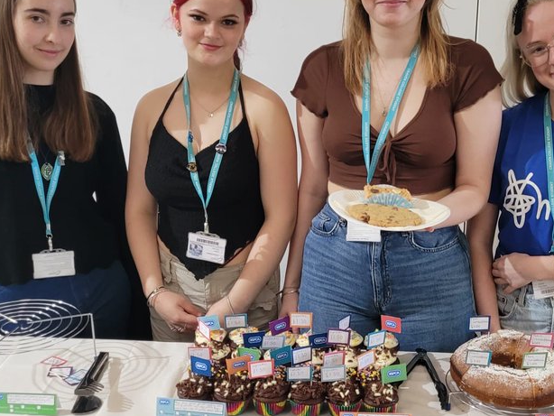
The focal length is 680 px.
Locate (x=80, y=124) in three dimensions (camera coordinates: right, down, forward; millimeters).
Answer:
(-611, -260, 2213)

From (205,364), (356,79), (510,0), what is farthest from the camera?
(510,0)

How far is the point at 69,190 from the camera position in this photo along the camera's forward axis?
220cm

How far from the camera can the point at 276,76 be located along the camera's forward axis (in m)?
3.29

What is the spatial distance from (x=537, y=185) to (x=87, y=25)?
2206mm

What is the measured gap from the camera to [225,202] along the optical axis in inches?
84.0

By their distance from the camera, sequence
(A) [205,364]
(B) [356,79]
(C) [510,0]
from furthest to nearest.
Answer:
(C) [510,0] → (B) [356,79] → (A) [205,364]

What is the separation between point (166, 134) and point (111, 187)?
0.30 m

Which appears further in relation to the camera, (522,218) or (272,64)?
(272,64)

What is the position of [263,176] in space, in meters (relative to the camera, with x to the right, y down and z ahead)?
(-0.04, -0.10, 2.15)

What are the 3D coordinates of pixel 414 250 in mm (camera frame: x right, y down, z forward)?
(385, 119, 1878)

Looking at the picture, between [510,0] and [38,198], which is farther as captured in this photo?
[510,0]

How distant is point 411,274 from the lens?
188 centimetres

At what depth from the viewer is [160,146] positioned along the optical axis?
84.2 inches

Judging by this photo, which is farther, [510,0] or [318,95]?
[510,0]

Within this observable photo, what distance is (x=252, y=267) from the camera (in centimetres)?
215

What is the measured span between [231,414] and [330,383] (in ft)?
0.79

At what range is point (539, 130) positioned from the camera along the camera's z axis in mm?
1979

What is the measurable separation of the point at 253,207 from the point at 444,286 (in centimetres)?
65

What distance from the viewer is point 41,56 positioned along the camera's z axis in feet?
7.00

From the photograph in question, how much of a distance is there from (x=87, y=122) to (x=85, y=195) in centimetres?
23

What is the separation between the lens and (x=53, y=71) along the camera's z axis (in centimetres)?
220

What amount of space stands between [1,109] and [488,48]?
2082 millimetres
